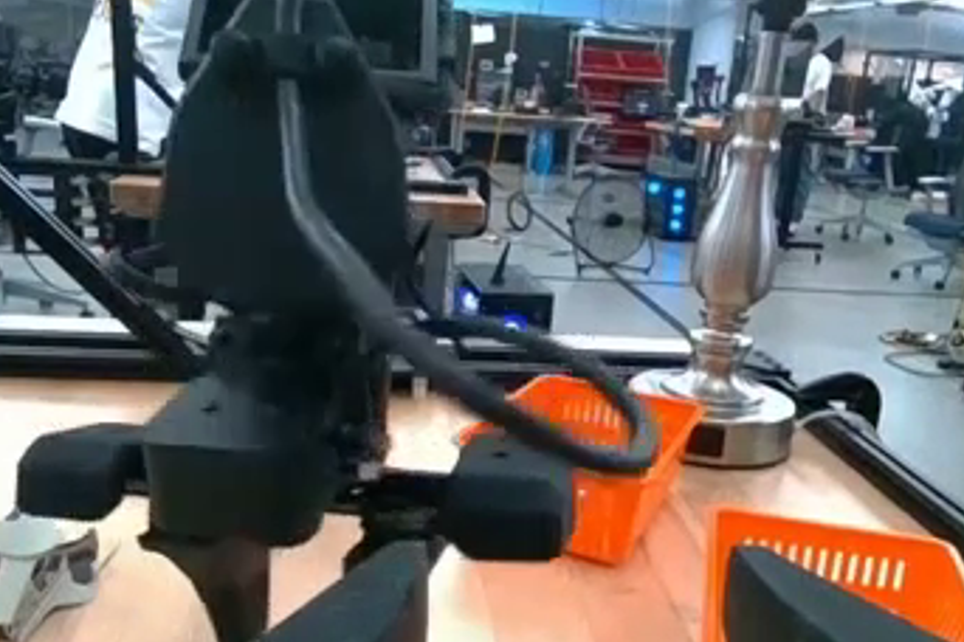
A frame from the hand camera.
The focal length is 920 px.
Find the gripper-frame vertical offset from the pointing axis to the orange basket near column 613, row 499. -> Down: 14.7 centimeters
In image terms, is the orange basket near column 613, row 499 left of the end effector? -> No
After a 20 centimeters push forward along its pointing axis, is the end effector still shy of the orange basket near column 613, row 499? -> Yes
